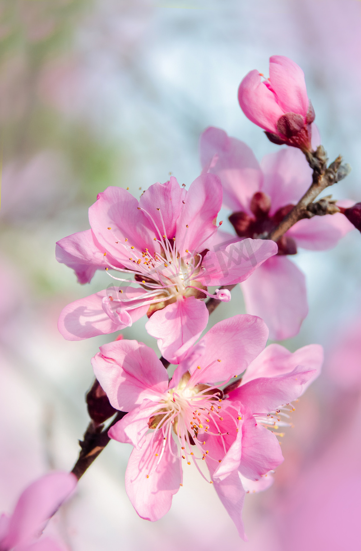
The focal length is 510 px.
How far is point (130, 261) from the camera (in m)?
0.086
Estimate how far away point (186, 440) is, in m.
0.085
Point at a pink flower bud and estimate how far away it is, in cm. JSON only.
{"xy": [279, 103], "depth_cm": 8.9}
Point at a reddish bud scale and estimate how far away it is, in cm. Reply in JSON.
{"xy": [99, 404], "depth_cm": 8.6}
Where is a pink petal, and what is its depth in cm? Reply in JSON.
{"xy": [226, 349], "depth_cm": 7.8}
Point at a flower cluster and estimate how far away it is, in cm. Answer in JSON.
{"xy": [174, 294], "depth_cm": 8.7}
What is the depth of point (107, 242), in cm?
8.3
